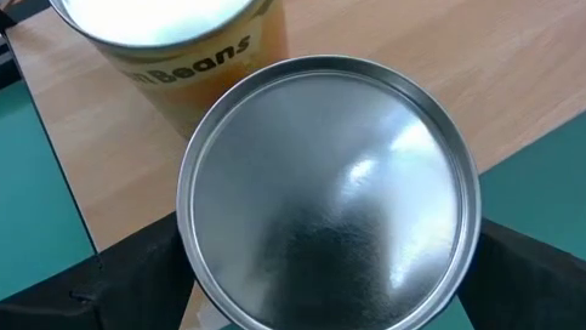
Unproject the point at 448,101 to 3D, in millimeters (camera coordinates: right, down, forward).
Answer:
(74, -30, 187)

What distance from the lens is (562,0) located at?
0.20m

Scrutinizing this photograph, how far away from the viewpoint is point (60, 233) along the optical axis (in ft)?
0.71

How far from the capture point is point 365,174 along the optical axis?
8.8 centimetres

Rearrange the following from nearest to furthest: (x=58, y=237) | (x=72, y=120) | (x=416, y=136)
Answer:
(x=416, y=136)
(x=72, y=120)
(x=58, y=237)

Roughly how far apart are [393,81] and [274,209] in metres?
0.04

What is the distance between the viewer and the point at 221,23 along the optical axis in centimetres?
9.2

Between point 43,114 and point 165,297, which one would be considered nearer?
point 165,297

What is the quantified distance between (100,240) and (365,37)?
15.7cm

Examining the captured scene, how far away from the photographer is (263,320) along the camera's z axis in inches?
3.19

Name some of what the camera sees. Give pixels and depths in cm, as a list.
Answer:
- can [328, 204]: 8.7 cm
- shelf [465, 41]: 19.4 cm

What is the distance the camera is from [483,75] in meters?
0.19

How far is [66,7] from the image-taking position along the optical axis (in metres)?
0.09

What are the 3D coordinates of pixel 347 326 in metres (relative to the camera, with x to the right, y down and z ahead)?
(0.011, 0.033, 0.080)

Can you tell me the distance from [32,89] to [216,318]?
141 mm

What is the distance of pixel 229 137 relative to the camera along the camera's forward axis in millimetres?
91

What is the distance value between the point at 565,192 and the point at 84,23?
246 millimetres

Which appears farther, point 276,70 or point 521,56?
point 521,56
